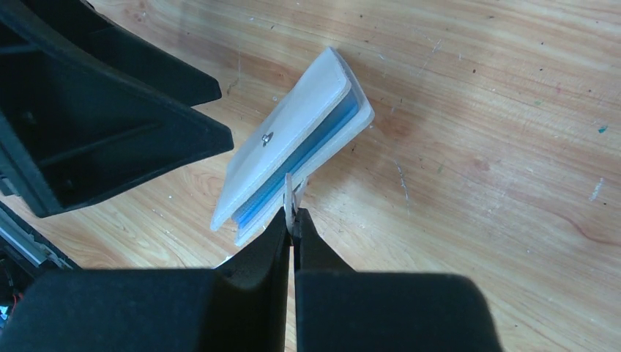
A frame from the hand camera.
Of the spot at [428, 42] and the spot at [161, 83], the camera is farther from the spot at [161, 83].
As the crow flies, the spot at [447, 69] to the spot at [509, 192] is 73 millimeters.
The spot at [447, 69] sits 169 millimeters from the camera.
